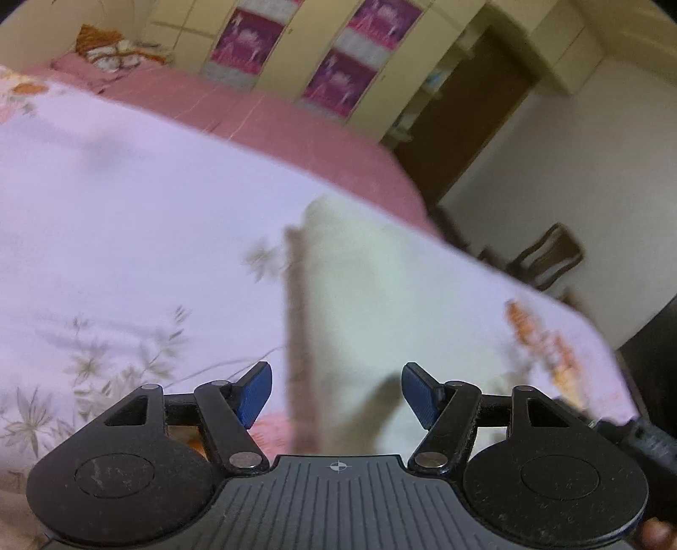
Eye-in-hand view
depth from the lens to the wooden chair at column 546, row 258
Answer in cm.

Estimated at 214.4 cm.

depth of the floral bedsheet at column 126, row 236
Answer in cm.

Estimated at 19.1 cm.

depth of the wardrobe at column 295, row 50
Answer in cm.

Estimated at 172.4 cm.

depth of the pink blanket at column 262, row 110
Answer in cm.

Estimated at 130.0 cm.

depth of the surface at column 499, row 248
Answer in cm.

Estimated at 268.2 cm.

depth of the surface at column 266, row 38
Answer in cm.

Estimated at 161.4 cm.

